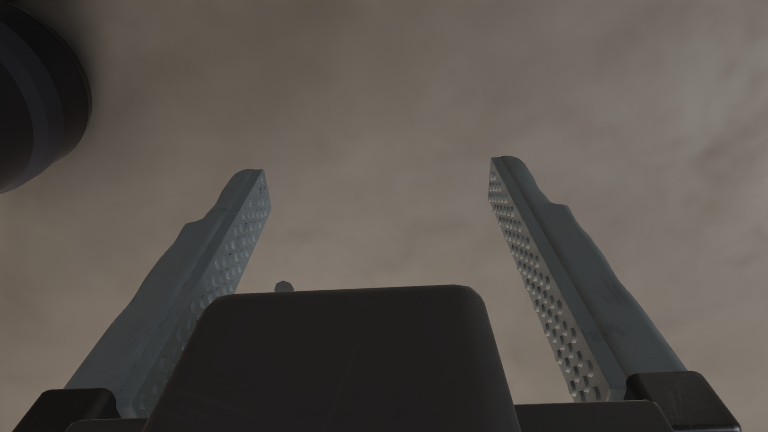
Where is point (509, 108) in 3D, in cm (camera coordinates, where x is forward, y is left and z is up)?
(21.3, -5.8, 5.0)

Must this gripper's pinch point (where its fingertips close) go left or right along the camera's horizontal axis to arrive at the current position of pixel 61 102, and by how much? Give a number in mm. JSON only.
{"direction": "left", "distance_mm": 124}

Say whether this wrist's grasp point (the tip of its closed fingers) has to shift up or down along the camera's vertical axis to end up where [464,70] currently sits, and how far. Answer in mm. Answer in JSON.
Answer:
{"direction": "up", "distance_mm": 53}

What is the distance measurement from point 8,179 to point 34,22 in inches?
2.54

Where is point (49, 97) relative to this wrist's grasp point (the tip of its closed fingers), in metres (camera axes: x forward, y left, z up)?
(0.003, 0.123, 0.032)

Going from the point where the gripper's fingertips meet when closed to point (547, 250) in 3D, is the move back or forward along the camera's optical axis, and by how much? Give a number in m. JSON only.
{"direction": "back", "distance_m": 0.057}

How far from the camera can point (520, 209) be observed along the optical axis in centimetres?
12.9

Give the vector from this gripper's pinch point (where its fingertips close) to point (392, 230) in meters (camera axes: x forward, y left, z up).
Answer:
(0.072, -0.007, -0.020)

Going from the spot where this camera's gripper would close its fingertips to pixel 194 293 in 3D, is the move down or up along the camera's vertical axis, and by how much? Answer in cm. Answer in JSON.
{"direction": "down", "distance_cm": 3.0}

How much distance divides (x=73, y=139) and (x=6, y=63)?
0.045 metres

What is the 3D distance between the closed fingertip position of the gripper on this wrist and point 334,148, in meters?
0.058

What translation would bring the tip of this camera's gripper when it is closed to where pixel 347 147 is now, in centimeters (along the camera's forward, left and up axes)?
(5.0, 1.5, 2.1)

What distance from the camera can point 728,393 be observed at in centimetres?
30.6

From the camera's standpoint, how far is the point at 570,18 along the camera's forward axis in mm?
196

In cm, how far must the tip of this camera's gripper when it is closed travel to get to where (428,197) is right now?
6.9

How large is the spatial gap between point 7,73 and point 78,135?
4.5cm

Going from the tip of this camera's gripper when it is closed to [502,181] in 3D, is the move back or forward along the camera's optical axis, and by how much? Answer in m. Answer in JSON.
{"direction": "back", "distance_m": 0.022}

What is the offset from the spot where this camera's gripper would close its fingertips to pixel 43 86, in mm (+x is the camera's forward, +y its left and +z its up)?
(0, 123, 36)

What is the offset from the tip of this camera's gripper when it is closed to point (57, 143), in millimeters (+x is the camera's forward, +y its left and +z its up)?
(13, 127, 17)

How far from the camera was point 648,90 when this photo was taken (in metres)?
0.211
